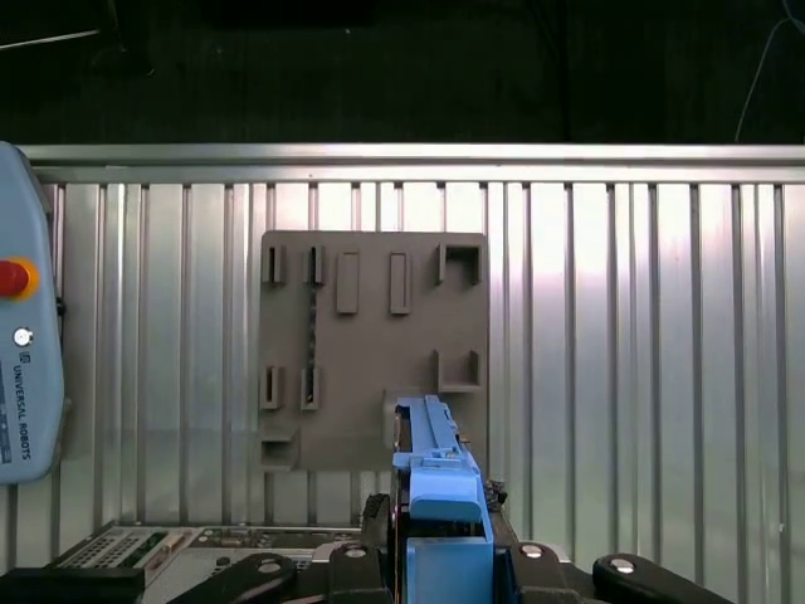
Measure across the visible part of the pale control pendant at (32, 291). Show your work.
Real span ≈ 27.0 cm
Opposite edges: (32, 169), (32, 481)
Span in pixels = 481 - 169 = 312 px
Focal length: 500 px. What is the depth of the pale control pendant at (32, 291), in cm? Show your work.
Distance from the camera = focal length × real span / span in pixels = 500 × 27.0 / 312 = 43.3 cm
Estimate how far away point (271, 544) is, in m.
0.408
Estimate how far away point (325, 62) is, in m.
1.283
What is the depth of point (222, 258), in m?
0.459
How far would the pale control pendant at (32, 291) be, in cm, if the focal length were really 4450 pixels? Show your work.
Distance from the camera = focal length × real span / span in pixels = 4450 × 27.0 / 312 = 385.1 cm
